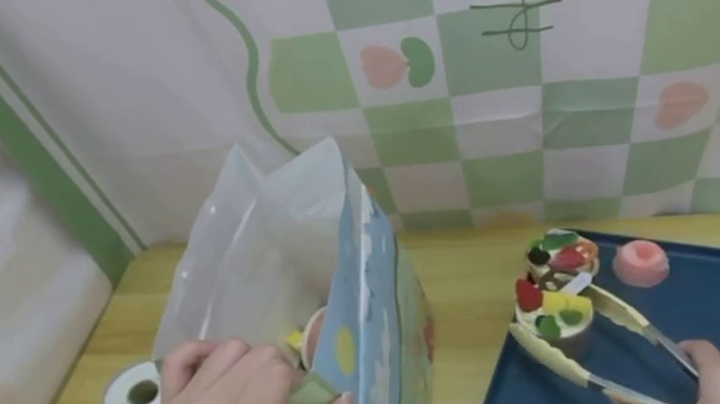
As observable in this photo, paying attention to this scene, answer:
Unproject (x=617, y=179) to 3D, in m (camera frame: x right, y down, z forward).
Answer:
(0.274, -0.027, 0.615)

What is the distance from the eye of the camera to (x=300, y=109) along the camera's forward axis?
59.2 centimetres

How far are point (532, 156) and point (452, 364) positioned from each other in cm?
24.7

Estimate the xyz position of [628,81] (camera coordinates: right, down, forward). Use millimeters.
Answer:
(237, -119, 516)

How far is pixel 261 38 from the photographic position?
0.535m

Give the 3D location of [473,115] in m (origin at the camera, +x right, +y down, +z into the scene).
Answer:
(0.110, -0.092, 0.573)

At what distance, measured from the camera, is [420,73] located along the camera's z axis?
21.26 inches

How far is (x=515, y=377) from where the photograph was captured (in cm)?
53.9

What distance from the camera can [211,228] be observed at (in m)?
0.425

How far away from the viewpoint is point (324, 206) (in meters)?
0.457

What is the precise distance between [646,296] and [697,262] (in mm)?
68

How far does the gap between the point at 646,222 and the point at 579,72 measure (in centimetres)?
23.8

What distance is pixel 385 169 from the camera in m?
0.644

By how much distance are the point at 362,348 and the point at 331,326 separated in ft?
0.172

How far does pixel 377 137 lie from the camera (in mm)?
608

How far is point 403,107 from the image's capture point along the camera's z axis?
0.573 meters
